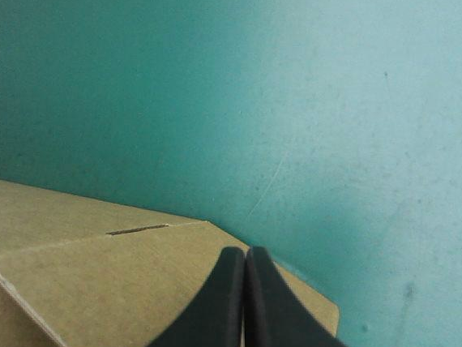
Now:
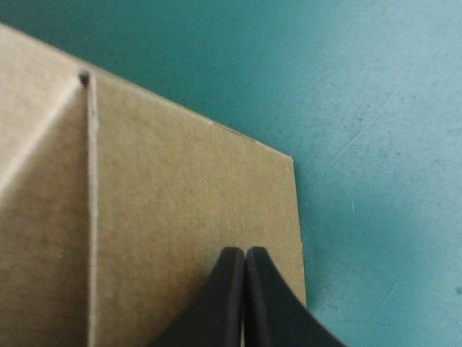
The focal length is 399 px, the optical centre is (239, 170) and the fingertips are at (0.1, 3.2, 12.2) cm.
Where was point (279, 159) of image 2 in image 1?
[195, 226]
